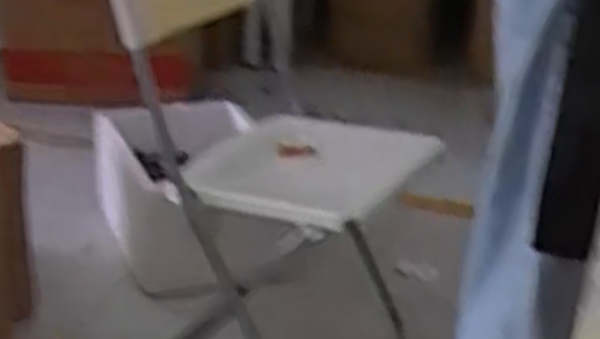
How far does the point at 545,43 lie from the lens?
1.176 metres

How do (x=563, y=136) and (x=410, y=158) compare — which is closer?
(x=563, y=136)

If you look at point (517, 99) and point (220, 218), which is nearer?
point (517, 99)

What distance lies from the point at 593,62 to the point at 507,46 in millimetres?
95

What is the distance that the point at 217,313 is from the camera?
6.797 feet

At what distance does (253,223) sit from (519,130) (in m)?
0.540

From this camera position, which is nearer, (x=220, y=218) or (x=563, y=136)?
(x=563, y=136)

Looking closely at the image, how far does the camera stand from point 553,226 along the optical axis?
1.223 meters

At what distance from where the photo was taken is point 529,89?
4.042ft

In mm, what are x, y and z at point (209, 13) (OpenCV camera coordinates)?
(-148, -254, 1744)

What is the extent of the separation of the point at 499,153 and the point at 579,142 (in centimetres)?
10.6

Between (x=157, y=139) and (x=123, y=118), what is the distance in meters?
0.115

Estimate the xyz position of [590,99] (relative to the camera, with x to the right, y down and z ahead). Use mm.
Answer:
(326, -78, 1219)

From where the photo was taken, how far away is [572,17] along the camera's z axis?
1.162 metres

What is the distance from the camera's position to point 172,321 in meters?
2.189

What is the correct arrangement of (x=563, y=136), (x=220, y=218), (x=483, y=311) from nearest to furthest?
(x=563, y=136), (x=483, y=311), (x=220, y=218)

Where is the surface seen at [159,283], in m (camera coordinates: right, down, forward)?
(-0.297, 0.241, 2.243)

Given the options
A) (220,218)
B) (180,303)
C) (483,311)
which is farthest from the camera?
(180,303)

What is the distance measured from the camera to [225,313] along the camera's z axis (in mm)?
2060

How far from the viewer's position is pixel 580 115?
1.214 meters

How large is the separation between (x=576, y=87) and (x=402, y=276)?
47.49 inches

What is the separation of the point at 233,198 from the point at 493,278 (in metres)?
0.421

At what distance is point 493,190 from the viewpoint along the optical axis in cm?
131.1
